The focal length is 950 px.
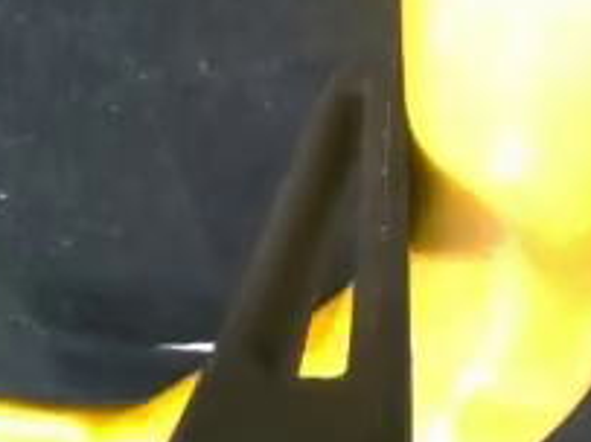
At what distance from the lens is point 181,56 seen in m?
0.14

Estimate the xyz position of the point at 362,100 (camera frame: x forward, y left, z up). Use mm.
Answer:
(114, -8, 15)

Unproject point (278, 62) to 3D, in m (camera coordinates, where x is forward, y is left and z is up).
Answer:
(0.133, 0.002, 0.022)

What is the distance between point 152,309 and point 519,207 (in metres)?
0.09

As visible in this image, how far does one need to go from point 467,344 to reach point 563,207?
2.6 centimetres

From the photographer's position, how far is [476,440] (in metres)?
0.14

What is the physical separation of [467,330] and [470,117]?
0.03 metres

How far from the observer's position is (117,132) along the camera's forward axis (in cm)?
14.8

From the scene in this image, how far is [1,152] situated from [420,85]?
3.06 inches

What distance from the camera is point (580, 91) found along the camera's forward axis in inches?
3.71

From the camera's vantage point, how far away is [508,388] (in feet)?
0.42

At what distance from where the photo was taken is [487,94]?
0.10 metres

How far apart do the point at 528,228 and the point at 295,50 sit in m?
0.04

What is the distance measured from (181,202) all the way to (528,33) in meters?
0.08

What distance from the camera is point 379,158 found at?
10.5 cm

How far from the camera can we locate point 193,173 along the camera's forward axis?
151mm

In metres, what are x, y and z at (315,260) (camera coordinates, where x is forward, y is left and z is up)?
(0.099, -0.002, -0.004)

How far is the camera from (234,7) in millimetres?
127
